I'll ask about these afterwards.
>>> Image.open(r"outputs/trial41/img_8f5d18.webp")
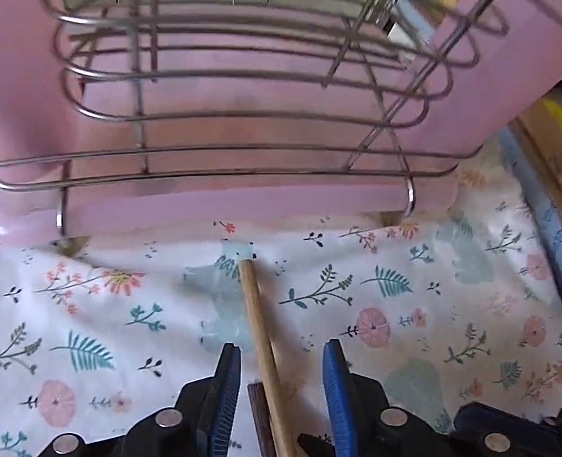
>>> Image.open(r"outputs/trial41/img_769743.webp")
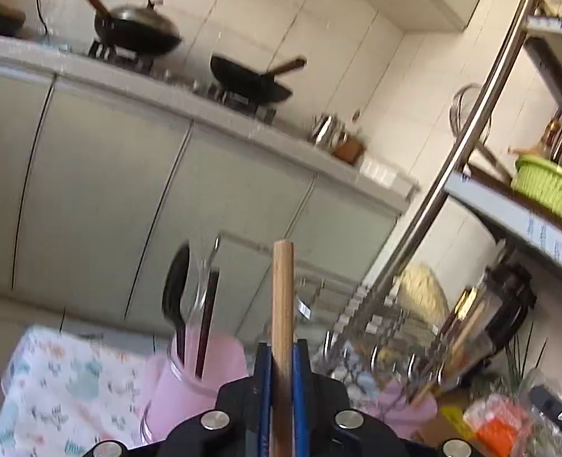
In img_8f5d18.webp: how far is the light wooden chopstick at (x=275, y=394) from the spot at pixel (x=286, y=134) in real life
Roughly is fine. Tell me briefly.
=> My estimate is 13 cm.
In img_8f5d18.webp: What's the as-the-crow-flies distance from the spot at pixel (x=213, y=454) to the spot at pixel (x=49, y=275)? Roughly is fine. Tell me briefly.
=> Looks like 13 cm.
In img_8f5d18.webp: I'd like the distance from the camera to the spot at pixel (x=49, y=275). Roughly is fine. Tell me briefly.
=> It's about 15 cm away.
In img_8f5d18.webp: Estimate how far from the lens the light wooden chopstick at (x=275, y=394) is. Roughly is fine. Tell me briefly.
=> Roughly 14 cm from the viewpoint.
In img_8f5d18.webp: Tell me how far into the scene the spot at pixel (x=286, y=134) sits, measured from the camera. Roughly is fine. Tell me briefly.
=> Around 18 cm.
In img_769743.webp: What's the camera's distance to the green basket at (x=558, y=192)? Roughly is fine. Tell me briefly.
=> The green basket at (x=558, y=192) sits about 43 cm away.
